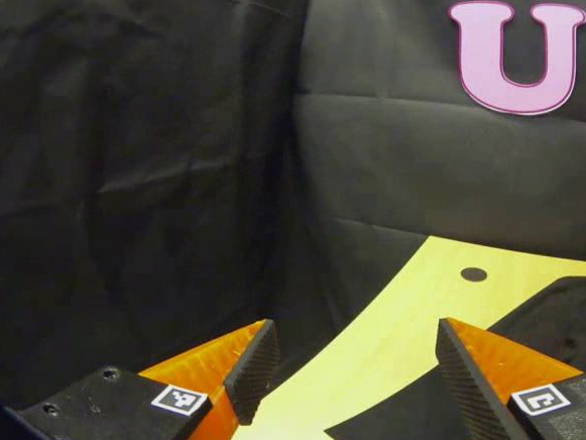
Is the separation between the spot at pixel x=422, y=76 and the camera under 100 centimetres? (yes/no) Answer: yes
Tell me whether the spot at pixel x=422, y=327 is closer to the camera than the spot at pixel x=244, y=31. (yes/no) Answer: yes
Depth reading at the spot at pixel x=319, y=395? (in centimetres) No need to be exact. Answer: 32
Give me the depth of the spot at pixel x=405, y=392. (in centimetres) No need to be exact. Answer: 31
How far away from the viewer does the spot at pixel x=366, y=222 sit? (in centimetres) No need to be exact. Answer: 84
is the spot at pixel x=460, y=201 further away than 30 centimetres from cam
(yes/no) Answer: yes
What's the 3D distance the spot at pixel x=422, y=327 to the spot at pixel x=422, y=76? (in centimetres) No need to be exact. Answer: 62
